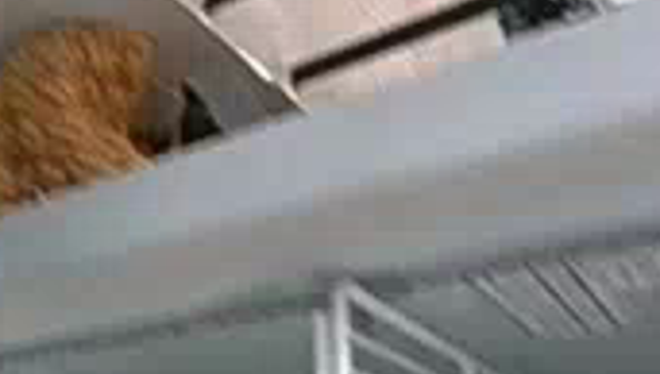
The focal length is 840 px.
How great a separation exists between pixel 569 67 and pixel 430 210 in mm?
69

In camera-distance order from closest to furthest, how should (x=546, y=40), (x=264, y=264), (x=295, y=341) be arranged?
(x=546, y=40) → (x=264, y=264) → (x=295, y=341)

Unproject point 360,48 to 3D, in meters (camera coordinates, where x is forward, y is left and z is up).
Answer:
(1.620, -0.049, 0.256)

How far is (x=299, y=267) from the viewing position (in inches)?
14.55

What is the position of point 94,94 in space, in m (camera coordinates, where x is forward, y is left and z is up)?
(1.321, 0.379, 0.151)

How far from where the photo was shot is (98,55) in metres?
1.335

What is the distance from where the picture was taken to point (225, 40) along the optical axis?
1.465 m

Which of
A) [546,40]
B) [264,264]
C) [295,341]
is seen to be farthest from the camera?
[295,341]

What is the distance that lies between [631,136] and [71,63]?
3.805 feet

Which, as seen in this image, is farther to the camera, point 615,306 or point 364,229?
point 615,306

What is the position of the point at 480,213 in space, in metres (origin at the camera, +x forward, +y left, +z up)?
(0.328, -0.054, -0.011)

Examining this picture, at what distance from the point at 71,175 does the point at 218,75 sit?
16.14 inches

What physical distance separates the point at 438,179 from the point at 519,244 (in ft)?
0.236

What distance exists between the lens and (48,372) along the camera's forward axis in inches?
19.95

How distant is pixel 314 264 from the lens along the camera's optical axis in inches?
14.45

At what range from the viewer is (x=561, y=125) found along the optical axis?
0.284 m

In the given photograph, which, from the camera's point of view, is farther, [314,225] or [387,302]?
[387,302]

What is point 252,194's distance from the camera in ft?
1.082

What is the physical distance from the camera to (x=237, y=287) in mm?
387

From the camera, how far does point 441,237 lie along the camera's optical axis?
1.129 feet

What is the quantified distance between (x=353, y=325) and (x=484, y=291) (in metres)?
0.069

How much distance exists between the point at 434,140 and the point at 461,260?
0.083 metres
